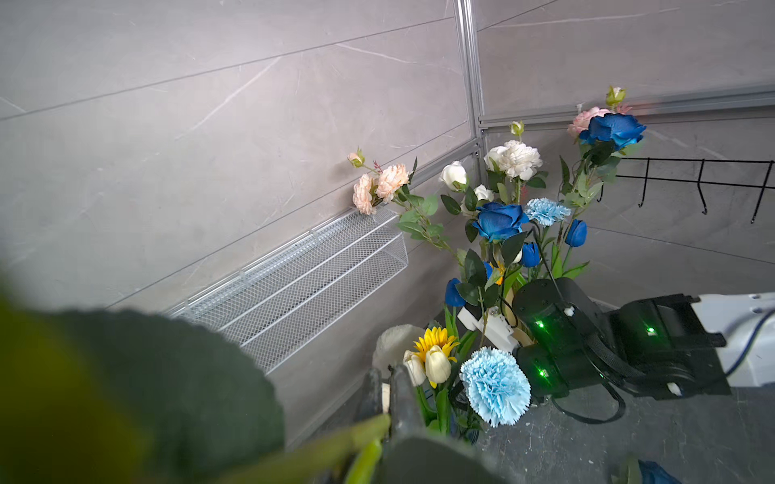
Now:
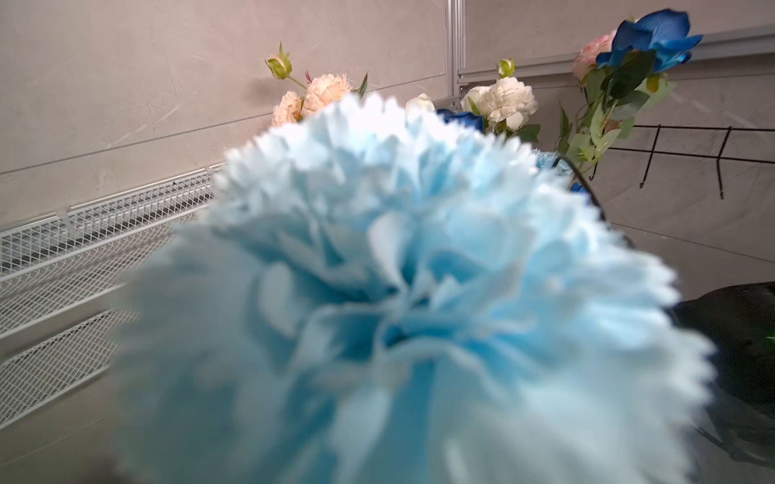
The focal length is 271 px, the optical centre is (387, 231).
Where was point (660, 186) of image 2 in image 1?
[658, 203]
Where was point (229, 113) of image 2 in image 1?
[321, 191]
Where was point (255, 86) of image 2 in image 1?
[336, 169]
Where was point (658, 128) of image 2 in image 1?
[647, 160]
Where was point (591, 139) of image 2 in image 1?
[579, 194]
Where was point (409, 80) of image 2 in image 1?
[439, 134]
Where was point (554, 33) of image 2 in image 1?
[555, 89]
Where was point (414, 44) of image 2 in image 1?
[441, 107]
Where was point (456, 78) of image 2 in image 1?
[477, 123]
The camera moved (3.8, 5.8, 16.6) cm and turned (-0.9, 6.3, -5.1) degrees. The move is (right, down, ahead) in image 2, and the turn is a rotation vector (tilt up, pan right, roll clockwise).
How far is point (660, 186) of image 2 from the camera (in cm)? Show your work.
Same point in image 1: (658, 203)
Lens distortion: small
Corrected for the turn = (658, 203) rotated by (0.9, -6.3, 5.1) degrees = (606, 222)
Disparity in x = 606 − 660 = -54 px
Pixels from centre = 606 − 387 = 219 px
Depth = (focal length × move right − pixels from centre × move ahead) ÷ disparity = (271 × 3.8 − 219 × 16.6) ÷ (-54) = (1029.8 − 3635.4) ÷ (-54) = -2605.6 ÷ (-54) = 48.3 cm
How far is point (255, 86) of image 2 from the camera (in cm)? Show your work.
Same point in image 1: (336, 169)
Lens distortion: small, but non-square pixels can throw off triangulation
Estimated depth ≈ 41.4 cm
